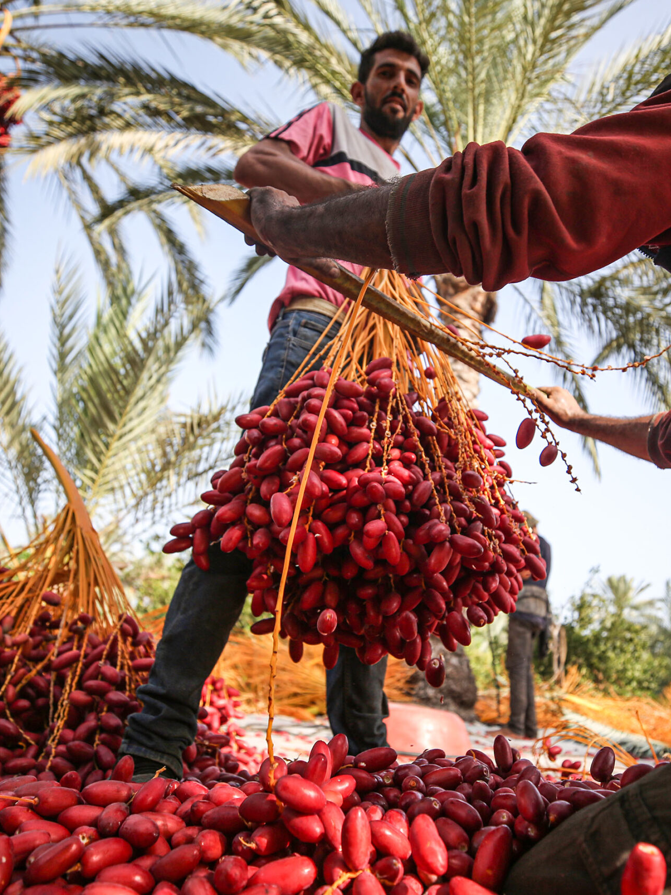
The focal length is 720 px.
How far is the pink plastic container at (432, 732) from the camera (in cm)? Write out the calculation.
Opposite edges: (386, 727), (468, 733)
Actual size ≈ 33.0 cm
Size in the image = sqrt((468 - 386)^2 + (733 - 727)^2) = 82 px
Distance = focal length * actual size / size in the image = 720 * 33.0 / 82 = 289.8 cm
